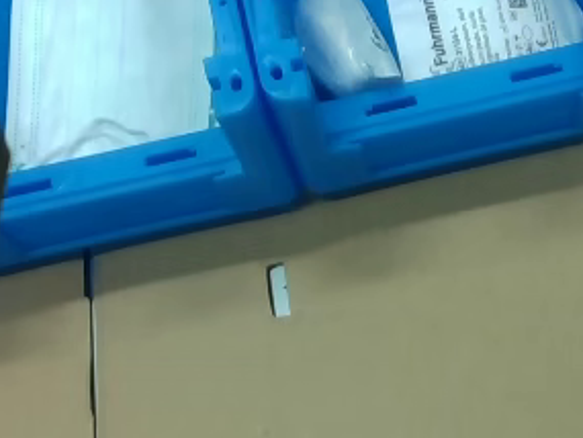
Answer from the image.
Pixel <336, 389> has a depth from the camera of 0.510 m.
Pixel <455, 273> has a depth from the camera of 0.528 m.
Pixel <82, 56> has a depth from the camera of 0.598 m.
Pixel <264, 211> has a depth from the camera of 0.565 m.
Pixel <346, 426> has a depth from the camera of 0.499 m.
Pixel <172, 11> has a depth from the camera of 0.605 m.
